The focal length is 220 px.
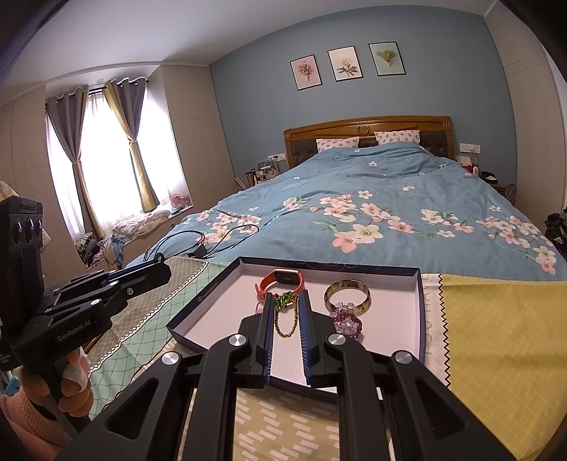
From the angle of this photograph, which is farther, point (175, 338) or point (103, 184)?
point (103, 184)

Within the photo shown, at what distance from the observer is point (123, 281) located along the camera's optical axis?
0.127 meters

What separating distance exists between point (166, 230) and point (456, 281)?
241.1cm

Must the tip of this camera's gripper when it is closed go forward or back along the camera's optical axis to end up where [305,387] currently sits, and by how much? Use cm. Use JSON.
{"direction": "forward", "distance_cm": 2.2}

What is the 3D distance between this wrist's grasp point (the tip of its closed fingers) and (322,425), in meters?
0.123

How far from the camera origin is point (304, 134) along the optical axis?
6.974ft

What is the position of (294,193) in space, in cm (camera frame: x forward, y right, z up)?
(101.7, 4.6, 25.1)

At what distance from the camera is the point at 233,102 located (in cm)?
235.7

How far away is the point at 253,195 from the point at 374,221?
0.870m

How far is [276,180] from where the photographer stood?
5.278ft

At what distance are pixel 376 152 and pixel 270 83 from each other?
1.521m

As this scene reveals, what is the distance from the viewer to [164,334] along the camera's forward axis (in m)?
0.273

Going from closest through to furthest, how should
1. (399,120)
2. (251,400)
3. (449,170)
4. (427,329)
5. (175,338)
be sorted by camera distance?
(251,400)
(427,329)
(175,338)
(449,170)
(399,120)

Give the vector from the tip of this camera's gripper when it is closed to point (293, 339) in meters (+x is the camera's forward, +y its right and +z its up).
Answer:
(0.108, 0.009, -0.072)

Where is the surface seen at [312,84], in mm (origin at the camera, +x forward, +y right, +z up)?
(1853, 297, 1726)

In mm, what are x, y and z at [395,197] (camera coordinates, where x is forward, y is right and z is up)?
(834, 475, 206)

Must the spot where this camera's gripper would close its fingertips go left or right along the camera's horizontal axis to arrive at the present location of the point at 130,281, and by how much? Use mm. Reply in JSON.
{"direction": "left", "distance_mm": 116}

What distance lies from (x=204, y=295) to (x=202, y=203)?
2446 millimetres

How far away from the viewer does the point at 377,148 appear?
162.2cm

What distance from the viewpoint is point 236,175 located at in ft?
9.569

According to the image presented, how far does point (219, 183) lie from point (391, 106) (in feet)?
7.369

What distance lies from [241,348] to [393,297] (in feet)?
0.808

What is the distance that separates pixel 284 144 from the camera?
2.367m

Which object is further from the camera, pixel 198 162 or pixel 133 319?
pixel 198 162

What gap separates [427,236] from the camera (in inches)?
20.06

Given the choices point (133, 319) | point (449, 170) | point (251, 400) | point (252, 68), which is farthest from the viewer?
point (252, 68)

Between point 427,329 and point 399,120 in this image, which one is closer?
point 427,329
